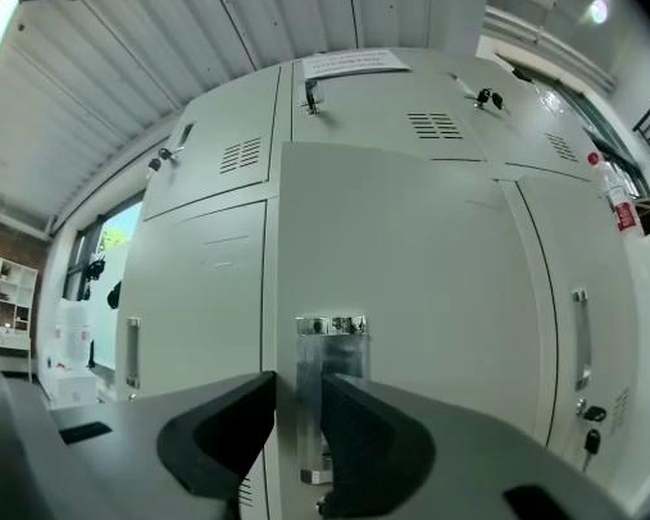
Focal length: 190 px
What's the depth to the point at x=203, y=117?
A) 34.8 centimeters
B) 49.8 centimeters
=> A
In three-dimensional space, how far apart are the point at x=181, y=382 and the point at x=226, y=245?
A) 18.0 centimeters
B) 8.7 centimeters
C) 37.3 centimeters
=> A
For this photo, is the point at x=304, y=100 or the point at x=181, y=382 closer to the camera?
A) the point at x=304, y=100
B) the point at x=181, y=382
=> B
